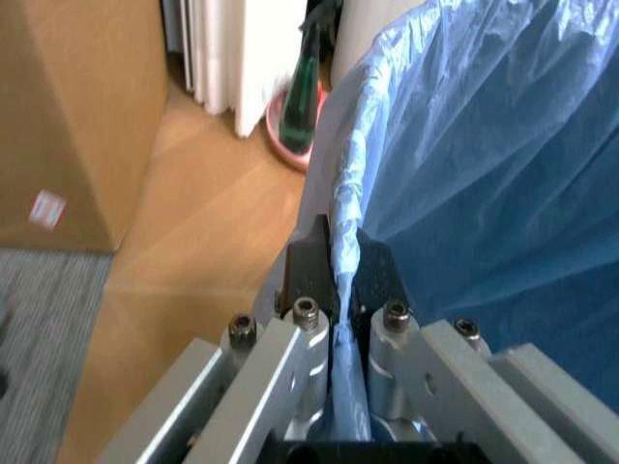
The direct distance between the surface at [371, 334] and the surface at [211, 40] works out to 62.1 cm.
The camera depth at the surface at [611, 336] is 19.9 cm.
The z-distance from the camera to the surface at [127, 192] is 49.5 cm.
From the look of it, the surface at [223, 127] is 67.5 cm from the camera.
